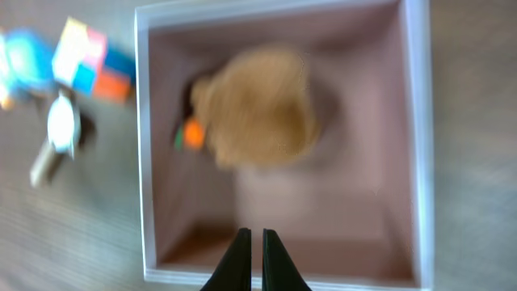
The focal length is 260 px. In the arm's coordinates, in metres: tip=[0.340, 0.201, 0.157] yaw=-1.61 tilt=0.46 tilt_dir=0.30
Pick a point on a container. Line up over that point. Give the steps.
Container: pixel (343, 203)
Spot straight below the gripper: (283, 180)
Error right in the picture ≈ 0.057 m
Error up in the picture ≈ -0.020 m
Picture right, in the arm's axes = (cos(yaw), sin(yaw)) = (cos(-1.61), sin(-1.61)) = (-0.039, -0.999)
Picture up, in the arm's axes = (-sin(yaw), cos(yaw)) = (0.999, -0.039)
Move = error right · picture right + error up · picture up = 0.057 · (-0.039, -0.999) + (-0.020) · (0.999, -0.039) = (-0.022, -0.056) m
Target = tip + move = (0.340, 0.201) + (-0.022, -0.056) = (0.318, 0.145) m
Distance to move = √((-0.022)² + (-0.056)²) = 0.060 m
Lined up before moving (within 0.02 m)? 0.060 ≥ 0.02, so no
